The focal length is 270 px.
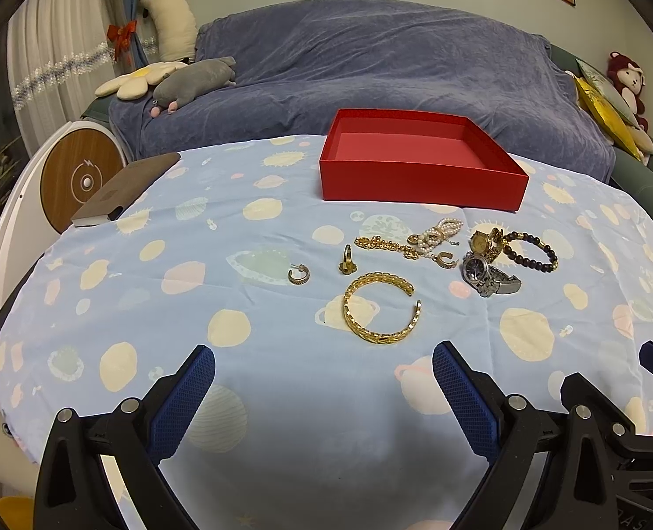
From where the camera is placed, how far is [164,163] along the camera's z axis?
0.42m

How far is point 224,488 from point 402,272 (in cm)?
20.1

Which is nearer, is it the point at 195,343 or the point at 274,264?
the point at 195,343

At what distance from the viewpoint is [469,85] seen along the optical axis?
0.85 metres

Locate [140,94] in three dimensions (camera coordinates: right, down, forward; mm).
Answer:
(-816, -758, 807)

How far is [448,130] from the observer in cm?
41.5

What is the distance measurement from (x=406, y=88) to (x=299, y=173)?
2.364 ft

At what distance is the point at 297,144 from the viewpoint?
43.2cm

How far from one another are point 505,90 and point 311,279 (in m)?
1.28

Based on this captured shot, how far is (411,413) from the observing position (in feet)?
0.45

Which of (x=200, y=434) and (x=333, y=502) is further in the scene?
(x=200, y=434)

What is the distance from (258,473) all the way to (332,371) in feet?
0.26

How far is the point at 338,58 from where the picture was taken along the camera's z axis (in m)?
0.95

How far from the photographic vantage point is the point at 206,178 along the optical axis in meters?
0.37

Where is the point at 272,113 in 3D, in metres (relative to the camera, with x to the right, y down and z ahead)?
(-0.181, -0.512, 0.802)

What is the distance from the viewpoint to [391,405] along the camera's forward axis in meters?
0.14

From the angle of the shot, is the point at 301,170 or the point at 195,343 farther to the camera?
the point at 301,170

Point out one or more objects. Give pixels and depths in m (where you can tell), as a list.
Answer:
- red box [421,183]: 0.264 m
- gold bangle [382,307]
